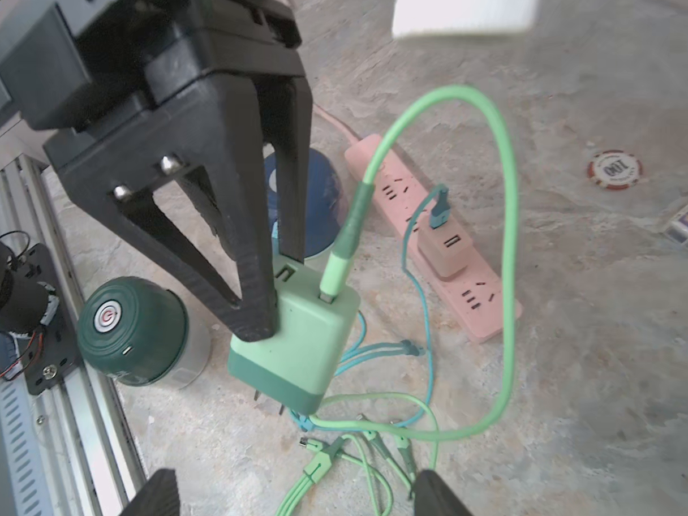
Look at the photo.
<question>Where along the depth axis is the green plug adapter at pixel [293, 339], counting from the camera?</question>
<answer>14.6 centimeters.</answer>
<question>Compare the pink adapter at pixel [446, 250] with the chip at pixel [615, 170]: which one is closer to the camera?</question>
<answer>The pink adapter.</answer>
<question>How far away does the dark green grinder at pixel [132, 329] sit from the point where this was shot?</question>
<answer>31.5 centimeters.</answer>
